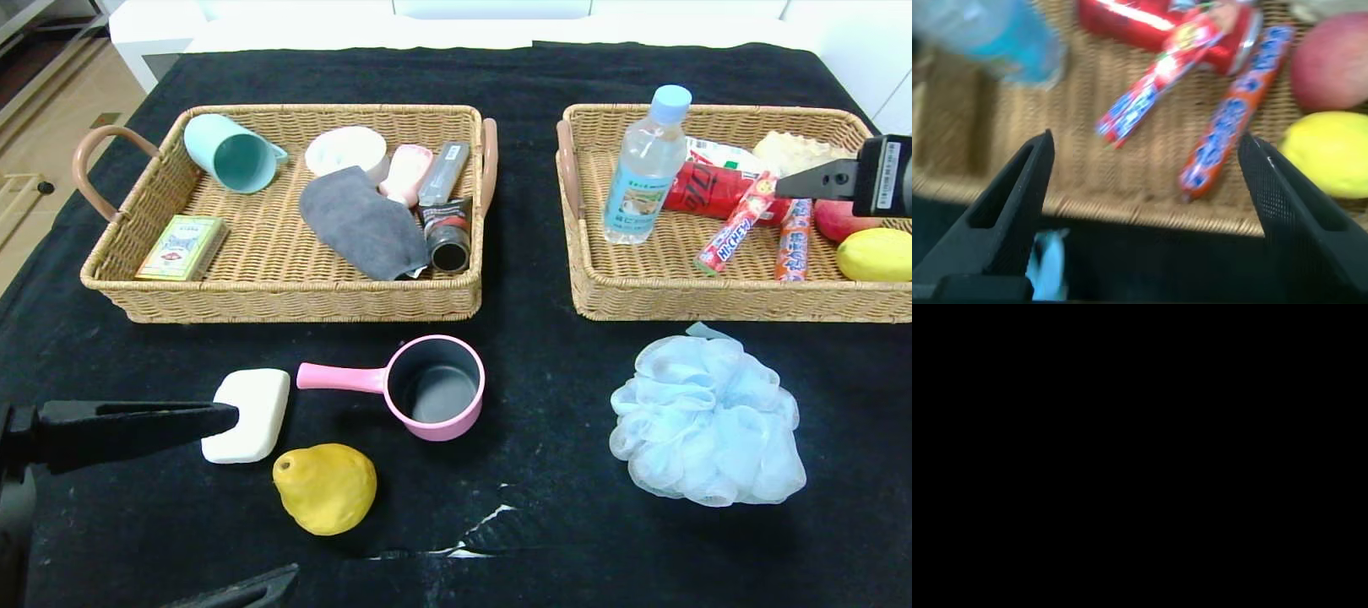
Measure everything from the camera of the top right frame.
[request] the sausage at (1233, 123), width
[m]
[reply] 0.027
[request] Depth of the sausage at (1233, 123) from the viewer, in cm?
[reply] 22.9
